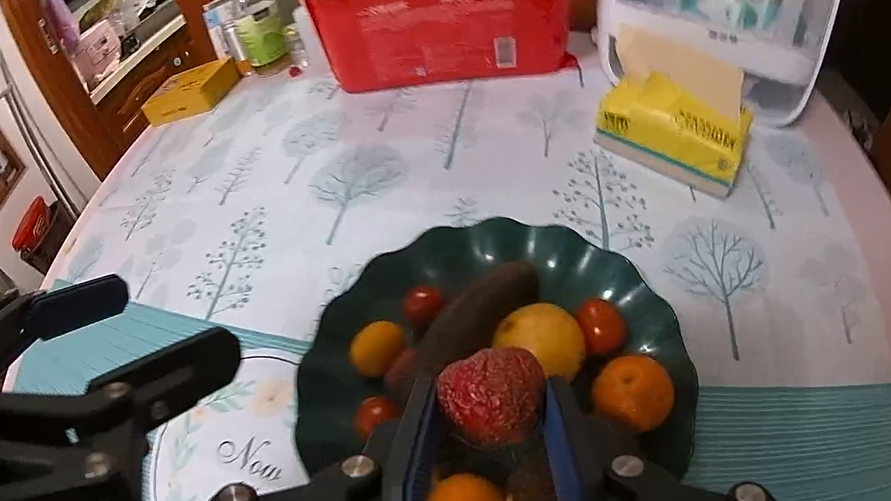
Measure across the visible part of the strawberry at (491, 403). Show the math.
True size ≈ 2.9 cm
Edge pixels: (491, 347), (491, 451)
Size in pixels = 451 - 347 = 104 px
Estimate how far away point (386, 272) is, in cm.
28.5
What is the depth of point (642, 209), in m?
0.33
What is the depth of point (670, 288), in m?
0.28
